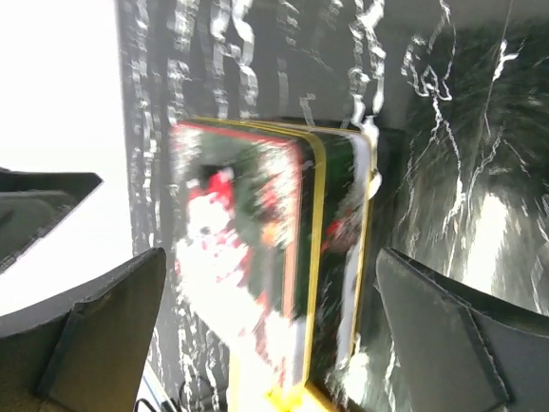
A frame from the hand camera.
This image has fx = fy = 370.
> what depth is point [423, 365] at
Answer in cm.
10.5 centimetres
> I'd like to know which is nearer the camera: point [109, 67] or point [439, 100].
point [439, 100]
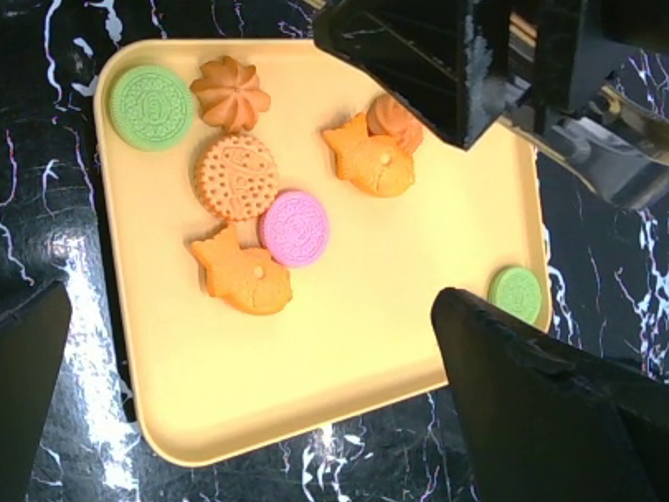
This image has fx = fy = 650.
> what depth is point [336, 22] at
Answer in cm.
21.4 centimetres
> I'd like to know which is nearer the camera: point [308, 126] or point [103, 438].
point [103, 438]
